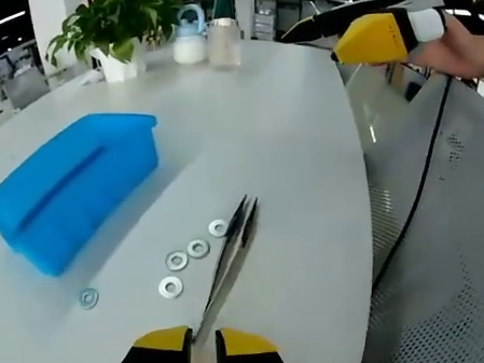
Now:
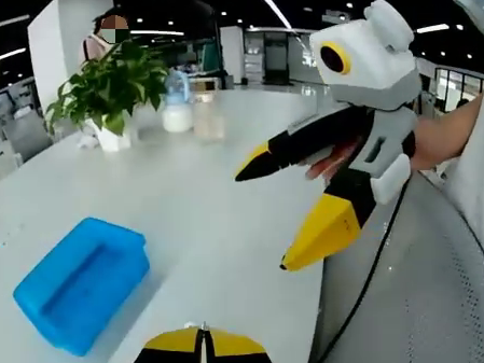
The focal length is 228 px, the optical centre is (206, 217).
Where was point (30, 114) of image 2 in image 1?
[31, 71]
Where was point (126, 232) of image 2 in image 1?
[132, 117]
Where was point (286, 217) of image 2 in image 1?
[316, 127]
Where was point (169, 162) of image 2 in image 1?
[181, 83]
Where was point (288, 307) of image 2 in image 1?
[336, 209]
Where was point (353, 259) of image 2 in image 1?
[395, 172]
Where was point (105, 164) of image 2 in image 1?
[109, 93]
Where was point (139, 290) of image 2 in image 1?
[144, 188]
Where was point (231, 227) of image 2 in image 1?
[256, 129]
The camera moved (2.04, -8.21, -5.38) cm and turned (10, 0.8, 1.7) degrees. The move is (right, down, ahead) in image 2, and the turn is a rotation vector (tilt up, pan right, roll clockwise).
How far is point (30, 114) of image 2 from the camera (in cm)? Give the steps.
In image 1: (31, 71)
Lens distortion: too large to triangulate
Depth by eye ≈ 176.8 cm
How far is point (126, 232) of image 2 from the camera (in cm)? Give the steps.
In image 1: (132, 117)
Lens distortion: too large to triangulate
Depth by eye ≈ 28.0 cm
